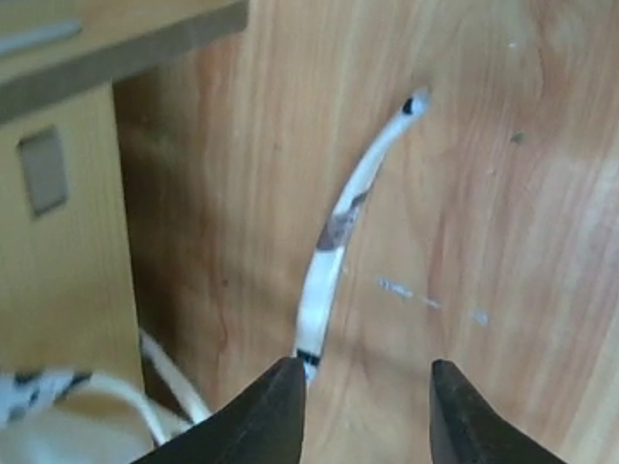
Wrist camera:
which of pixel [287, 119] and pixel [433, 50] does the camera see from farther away pixel [287, 119]
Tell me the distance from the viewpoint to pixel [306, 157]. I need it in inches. 9.0
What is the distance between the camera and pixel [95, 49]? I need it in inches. 6.5
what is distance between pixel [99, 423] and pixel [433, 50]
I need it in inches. 5.7
